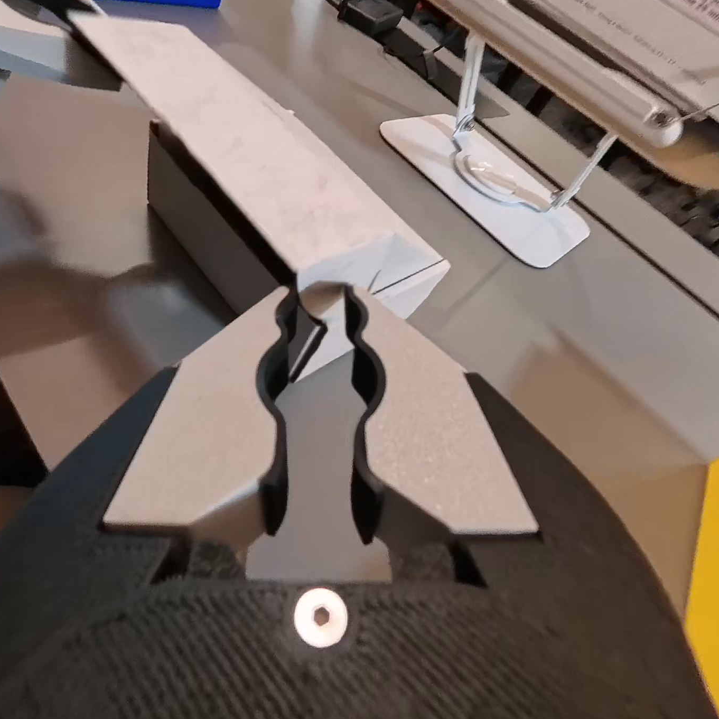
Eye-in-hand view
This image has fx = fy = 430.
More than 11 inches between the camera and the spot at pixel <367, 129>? Yes
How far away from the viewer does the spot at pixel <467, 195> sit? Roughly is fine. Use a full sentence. The depth of the spot at pixel <467, 195> is 42 centimetres.
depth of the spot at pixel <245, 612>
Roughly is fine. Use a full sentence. From the lens, the spot at pixel <245, 612> is about 5 centimetres away.
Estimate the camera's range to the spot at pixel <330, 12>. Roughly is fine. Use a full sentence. The depth of the spot at pixel <330, 12> is 58 centimetres.
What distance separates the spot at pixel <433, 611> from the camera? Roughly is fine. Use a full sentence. From the viewpoint of this photo, the spot at pixel <433, 611> is 5 centimetres away.
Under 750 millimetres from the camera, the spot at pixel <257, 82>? Yes
